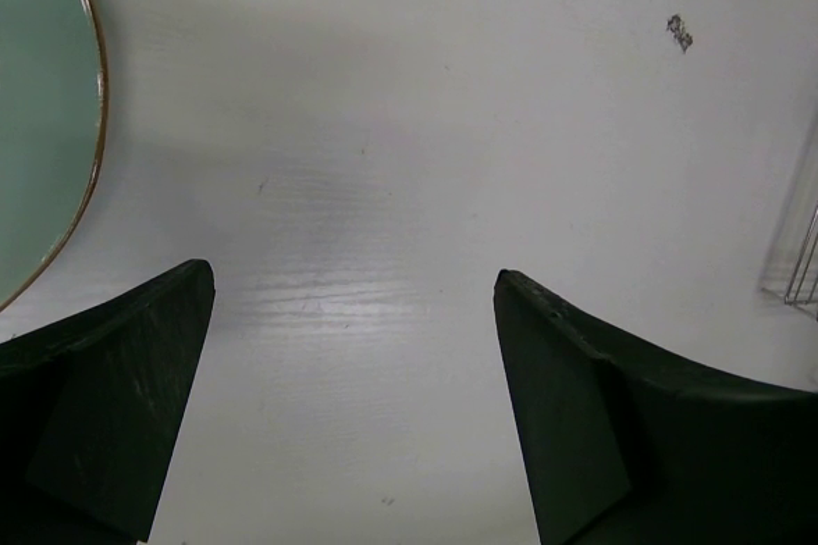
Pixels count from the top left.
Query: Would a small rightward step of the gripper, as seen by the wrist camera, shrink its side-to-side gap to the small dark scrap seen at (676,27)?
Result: yes
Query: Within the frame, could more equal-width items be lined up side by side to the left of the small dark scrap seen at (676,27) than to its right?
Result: yes
